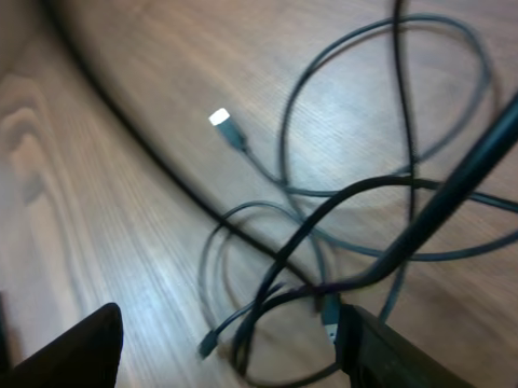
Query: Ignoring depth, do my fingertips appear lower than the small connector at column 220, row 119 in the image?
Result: yes
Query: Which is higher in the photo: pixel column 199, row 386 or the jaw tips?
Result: the jaw tips
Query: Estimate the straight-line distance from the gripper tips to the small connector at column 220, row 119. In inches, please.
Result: 8.9
